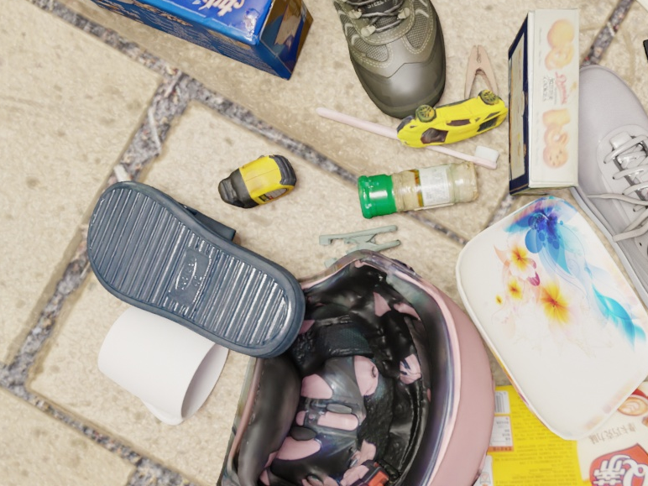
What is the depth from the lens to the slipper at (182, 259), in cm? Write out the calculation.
Opposite edges: (90, 220), (301, 325)
Physical size across the line of sight ~ 21.1 cm
Size in the image = sqrt((301 - 90)**2 + (325 - 220)**2) = 236 px
Focal length ~ 770 px
Depth = focal length * physical size / size in the image = 770 * 21.1 / 236 = 68.8 cm
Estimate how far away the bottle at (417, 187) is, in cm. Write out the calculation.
Opposite edges: (359, 198), (476, 181)
Physical size across the line of sight ~ 11.1 cm
Size in the image = sqrt((476 - 359)**2 + (198 - 181)**2) = 118 px
Depth = focal length * physical size / size in the image = 770 * 11.1 / 118 = 72.4 cm
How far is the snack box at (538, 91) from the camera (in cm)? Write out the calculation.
Opposite edges: (542, 9), (542, 194)
Physical size across the line of sight ~ 16.1 cm
Size in the image = 194 - 9 = 185 px
Depth = focal length * physical size / size in the image = 770 * 16.1 / 185 = 67.0 cm
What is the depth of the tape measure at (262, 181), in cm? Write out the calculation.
Opposite edges: (221, 199), (292, 167)
Physical size across the line of sight ~ 7.2 cm
Size in the image = sqrt((292 - 221)**2 + (199 - 167)**2) = 78 px
Depth = focal length * physical size / size in the image = 770 * 7.2 / 78 = 71.1 cm
